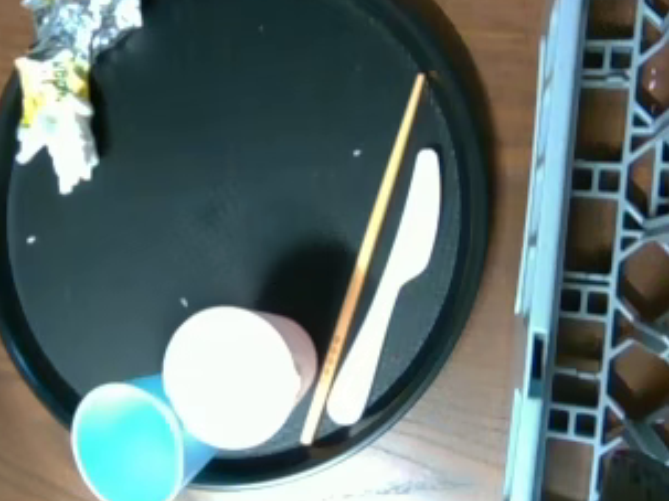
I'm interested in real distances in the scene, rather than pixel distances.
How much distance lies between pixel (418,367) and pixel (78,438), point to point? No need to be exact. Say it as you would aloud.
twenty-one centimetres
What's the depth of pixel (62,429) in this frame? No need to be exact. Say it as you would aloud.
fifty-one centimetres
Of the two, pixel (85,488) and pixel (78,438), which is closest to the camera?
pixel (78,438)
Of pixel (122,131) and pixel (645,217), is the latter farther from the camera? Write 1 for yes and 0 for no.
0
